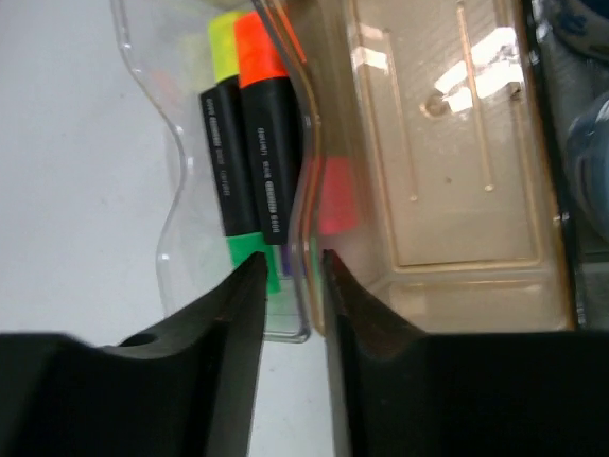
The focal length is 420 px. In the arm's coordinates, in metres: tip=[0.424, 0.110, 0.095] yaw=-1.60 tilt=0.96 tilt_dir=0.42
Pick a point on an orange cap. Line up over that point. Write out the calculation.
Orange cap: pixel (260, 64)
Spot straight below the gripper: (294, 259)
Offset right in the picture ≈ -0.035 m
Offset up in the picture ≈ 0.080 m
Picture right, in the arm's axes = (cos(yaw), sin(yaw)) = (cos(-1.60), sin(-1.60)) = (-0.029, -1.000)
Picture up, in the arm's axes = (-sin(yaw), cos(yaw)) = (1.000, -0.029)
Move = offset right × picture right + offset up × picture up = -0.035 × (-0.029, -1.000) + 0.080 × (1.000, -0.029) = (0.081, 0.033) m
Goal = tip + move = (0.424, 0.110) + (0.081, 0.033) = (0.505, 0.143) m
Distance to move = √(0.081² + 0.033²) = 0.087 m
Lined up before the move (within 0.02 m)? 0.087 ≥ 0.02, so no
